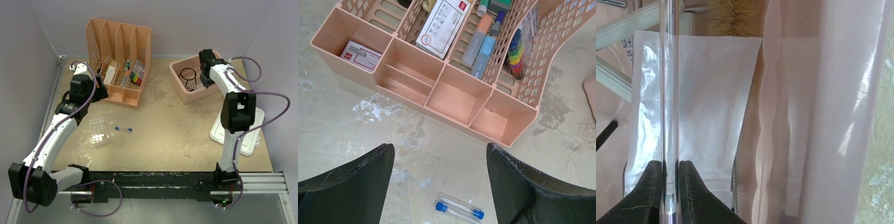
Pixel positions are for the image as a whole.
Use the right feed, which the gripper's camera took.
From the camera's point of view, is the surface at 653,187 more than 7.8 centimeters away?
yep
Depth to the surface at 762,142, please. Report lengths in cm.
approx. 18.7 centimeters
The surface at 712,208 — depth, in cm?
approx. 9.2 centimeters
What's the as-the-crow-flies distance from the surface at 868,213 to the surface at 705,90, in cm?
approx. 13.8 centimeters
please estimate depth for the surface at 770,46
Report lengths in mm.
approx. 174 millimeters
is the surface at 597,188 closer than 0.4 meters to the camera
yep
